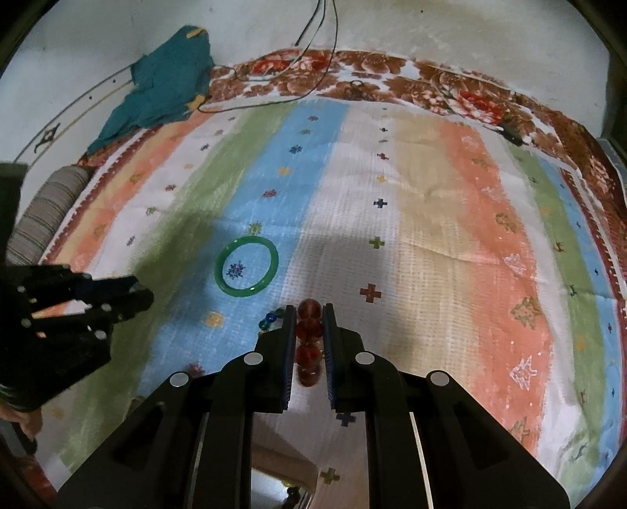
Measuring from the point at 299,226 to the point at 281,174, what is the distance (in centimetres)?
10.7

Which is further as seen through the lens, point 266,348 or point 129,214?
point 129,214

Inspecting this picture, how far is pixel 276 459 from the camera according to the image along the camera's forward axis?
0.14 m

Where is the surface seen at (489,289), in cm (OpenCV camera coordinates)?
(19.1, 3.7, 20.8)

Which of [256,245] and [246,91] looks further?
[246,91]

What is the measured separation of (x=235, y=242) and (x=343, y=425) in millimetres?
223

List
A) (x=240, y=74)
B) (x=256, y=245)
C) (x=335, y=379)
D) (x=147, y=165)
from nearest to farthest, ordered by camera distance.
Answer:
(x=335, y=379) → (x=256, y=245) → (x=147, y=165) → (x=240, y=74)

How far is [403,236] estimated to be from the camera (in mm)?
252

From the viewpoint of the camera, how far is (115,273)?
0.25m

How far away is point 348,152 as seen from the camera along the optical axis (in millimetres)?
354

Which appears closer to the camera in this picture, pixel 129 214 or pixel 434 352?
pixel 434 352

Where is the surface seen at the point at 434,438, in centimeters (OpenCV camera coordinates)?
(3.5, 5.2, 4.7)

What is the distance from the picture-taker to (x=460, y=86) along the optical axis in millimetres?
477

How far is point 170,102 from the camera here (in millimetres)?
540

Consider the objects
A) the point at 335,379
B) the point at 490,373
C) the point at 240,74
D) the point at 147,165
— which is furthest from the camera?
the point at 240,74

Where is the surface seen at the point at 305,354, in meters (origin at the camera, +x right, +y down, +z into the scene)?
(-0.004, 0.049, 0.112)

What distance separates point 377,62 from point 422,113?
0.997 feet

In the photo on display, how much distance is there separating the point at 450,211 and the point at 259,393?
30.1 centimetres

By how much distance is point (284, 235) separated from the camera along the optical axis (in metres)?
0.27

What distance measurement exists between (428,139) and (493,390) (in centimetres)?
41.7

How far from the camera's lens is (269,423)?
164mm

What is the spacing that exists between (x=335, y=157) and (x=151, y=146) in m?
0.47

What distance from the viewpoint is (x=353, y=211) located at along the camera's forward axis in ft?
0.91
